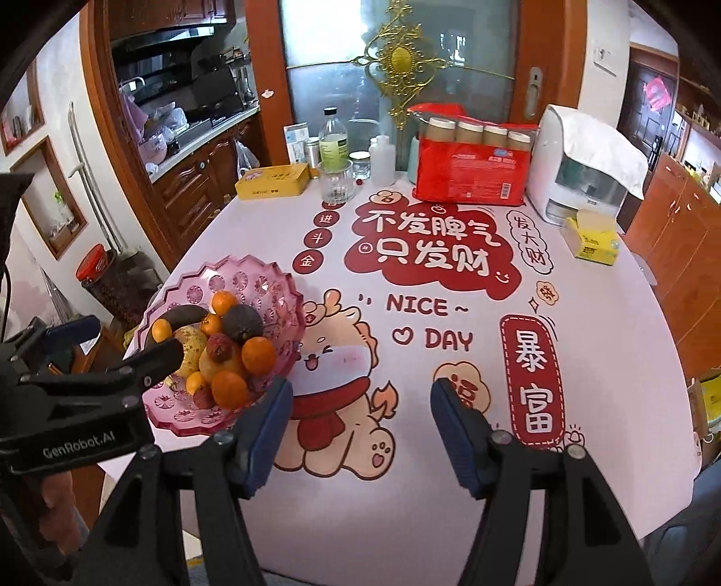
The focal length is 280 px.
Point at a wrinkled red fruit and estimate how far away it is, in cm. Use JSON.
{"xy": [219, 349], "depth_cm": 28.4}
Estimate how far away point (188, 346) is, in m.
0.308
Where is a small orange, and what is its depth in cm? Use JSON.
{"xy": [259, 353], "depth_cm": 29.7}
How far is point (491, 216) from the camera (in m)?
0.557
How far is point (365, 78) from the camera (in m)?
0.530
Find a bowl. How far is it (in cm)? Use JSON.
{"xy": [256, 283], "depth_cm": 39.1}
